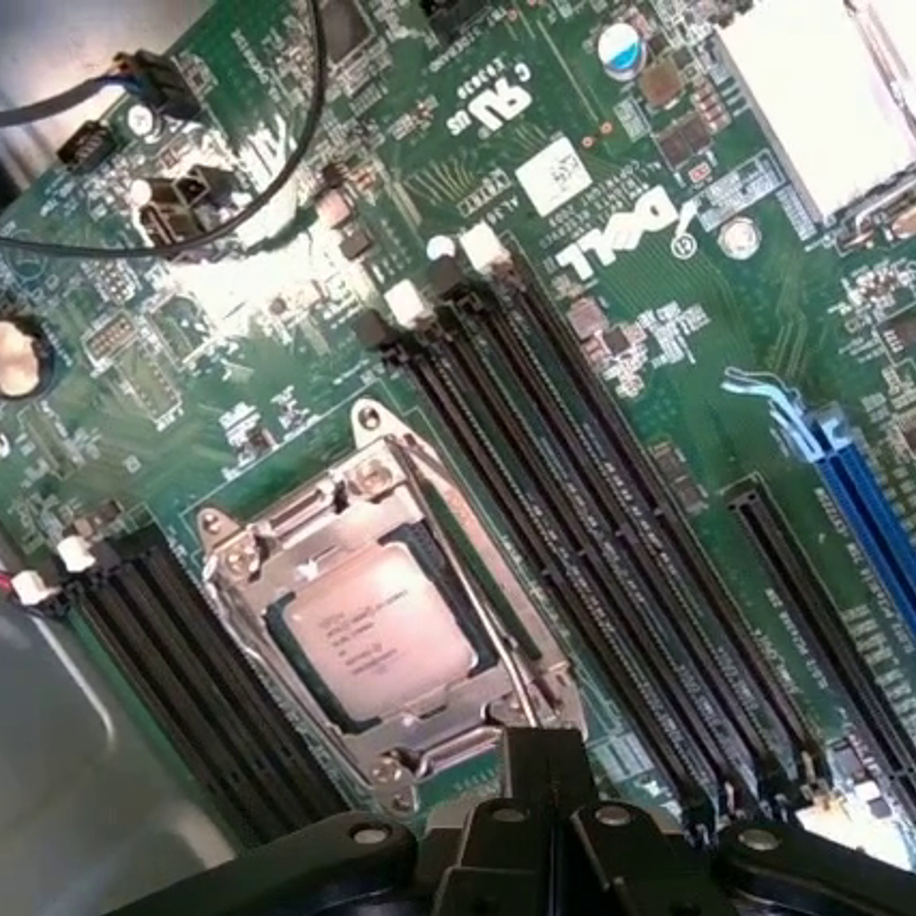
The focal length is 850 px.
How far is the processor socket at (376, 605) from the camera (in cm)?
22.5
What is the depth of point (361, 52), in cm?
18.5
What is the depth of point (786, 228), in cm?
17.5
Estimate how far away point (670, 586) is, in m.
0.20
